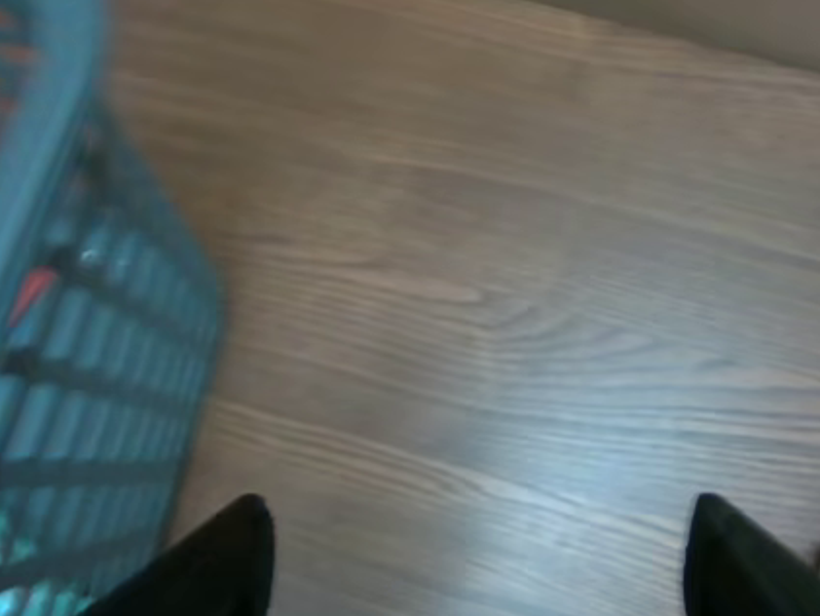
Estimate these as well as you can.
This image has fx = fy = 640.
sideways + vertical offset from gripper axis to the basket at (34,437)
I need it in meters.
0.156 m left, 0.070 m down.
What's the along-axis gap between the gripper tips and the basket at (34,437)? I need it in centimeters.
Approx. 11.1 cm.
